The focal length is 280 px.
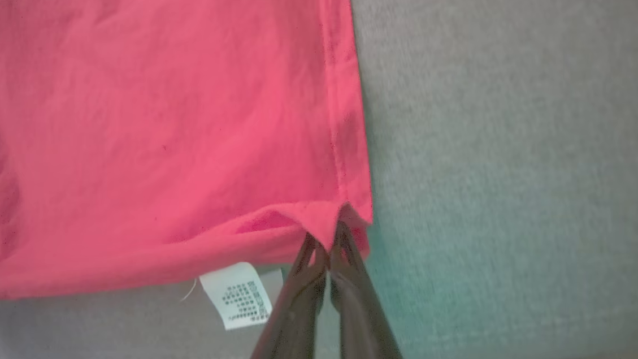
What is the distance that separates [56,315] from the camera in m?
0.203

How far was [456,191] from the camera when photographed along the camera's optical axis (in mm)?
128

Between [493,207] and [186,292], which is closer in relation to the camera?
[493,207]

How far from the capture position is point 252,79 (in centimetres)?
16.3

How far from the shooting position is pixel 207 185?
16.0 centimetres

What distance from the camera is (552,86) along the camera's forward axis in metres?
0.123

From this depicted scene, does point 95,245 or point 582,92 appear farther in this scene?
point 95,245

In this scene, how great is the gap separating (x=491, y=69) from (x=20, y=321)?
0.387 metres

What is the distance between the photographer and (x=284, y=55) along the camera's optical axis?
157mm

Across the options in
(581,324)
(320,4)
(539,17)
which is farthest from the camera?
(320,4)

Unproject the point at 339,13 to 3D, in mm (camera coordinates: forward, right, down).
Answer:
(160, 11, -90)

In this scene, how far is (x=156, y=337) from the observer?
17.3 centimetres

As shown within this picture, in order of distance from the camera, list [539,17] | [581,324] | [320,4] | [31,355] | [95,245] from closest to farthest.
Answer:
[581,324] < [539,17] < [320,4] < [95,245] < [31,355]

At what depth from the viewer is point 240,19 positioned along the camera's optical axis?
170 millimetres

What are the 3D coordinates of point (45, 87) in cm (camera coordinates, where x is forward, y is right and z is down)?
(23.2, -22.6, -7.6)

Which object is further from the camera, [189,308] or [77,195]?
[77,195]

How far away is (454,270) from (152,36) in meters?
0.232

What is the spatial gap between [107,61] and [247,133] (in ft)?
0.455

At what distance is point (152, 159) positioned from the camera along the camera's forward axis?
0.602 feet

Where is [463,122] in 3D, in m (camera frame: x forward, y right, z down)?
(0.132, 0.068, -0.026)

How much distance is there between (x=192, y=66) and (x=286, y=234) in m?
0.127

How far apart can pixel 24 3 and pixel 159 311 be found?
293mm

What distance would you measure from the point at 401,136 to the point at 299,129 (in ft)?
0.168
